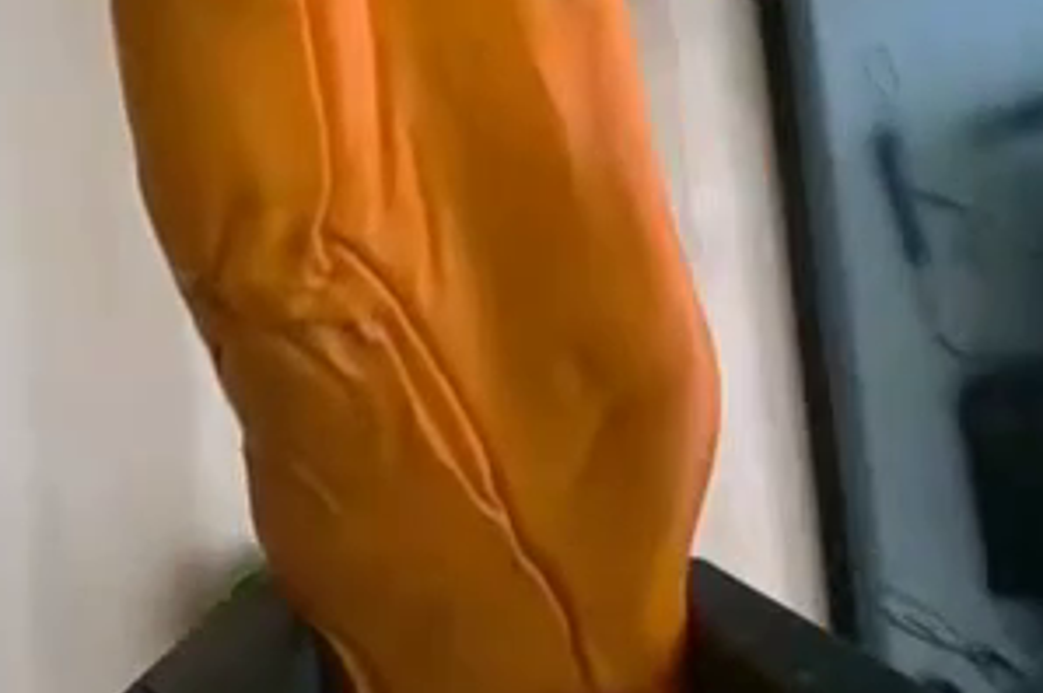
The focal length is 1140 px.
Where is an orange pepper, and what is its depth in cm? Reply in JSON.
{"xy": [488, 684], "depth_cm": 8.6}
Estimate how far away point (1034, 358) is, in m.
2.410
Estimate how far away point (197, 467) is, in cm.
31.3
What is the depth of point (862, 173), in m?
2.271
